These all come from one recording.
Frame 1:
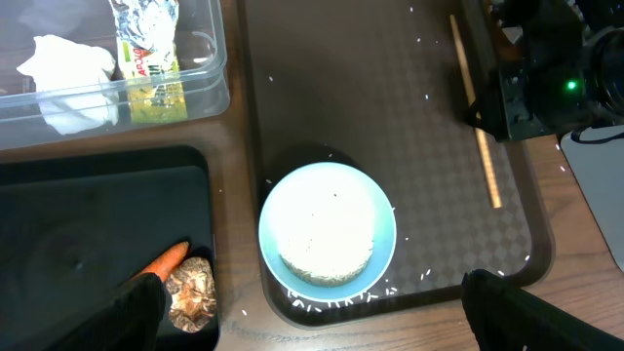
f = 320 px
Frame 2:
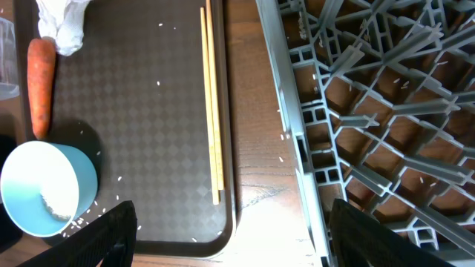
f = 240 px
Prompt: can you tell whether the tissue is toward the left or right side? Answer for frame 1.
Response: left

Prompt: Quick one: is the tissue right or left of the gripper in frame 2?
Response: left

